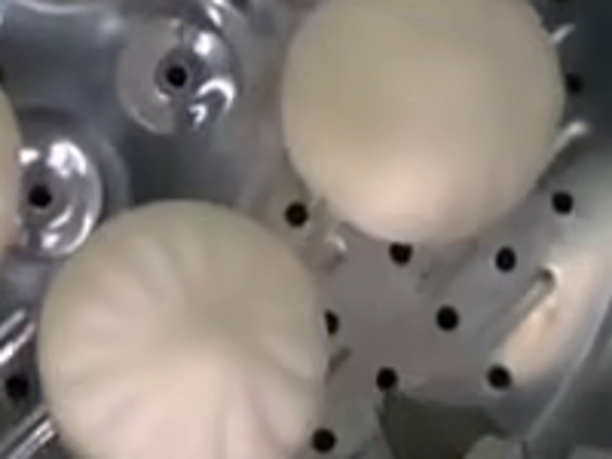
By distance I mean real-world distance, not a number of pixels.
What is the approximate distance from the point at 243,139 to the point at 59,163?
5.2cm

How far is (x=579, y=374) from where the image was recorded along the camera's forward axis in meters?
0.297

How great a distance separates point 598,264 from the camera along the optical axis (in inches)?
11.92

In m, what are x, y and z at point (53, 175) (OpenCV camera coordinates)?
(-0.071, -0.015, 0.272)

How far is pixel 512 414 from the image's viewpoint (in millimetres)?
295

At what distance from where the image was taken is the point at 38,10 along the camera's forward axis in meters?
0.271

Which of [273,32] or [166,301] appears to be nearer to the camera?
[166,301]

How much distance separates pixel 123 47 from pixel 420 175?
0.296ft

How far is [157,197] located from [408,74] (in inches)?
3.06

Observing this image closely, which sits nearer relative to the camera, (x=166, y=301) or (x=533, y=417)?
(x=166, y=301)

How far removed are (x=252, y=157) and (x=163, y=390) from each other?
83 millimetres

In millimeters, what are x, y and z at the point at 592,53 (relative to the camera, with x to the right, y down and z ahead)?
(79, -50, 296)

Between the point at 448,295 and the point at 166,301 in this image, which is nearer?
the point at 166,301

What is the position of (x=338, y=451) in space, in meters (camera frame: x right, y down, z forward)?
(0.007, 0.061, 0.287)

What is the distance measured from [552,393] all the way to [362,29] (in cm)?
11.7

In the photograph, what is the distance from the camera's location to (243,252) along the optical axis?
24.4 centimetres

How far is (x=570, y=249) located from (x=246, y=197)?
0.310 feet

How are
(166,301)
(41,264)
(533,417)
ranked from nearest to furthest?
(166,301) < (41,264) < (533,417)

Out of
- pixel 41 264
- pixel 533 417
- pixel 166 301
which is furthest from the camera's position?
pixel 533 417

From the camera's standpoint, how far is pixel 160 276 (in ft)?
0.774

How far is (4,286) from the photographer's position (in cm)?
26.8

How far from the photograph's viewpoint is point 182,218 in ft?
0.811

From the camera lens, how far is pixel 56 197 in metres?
0.272
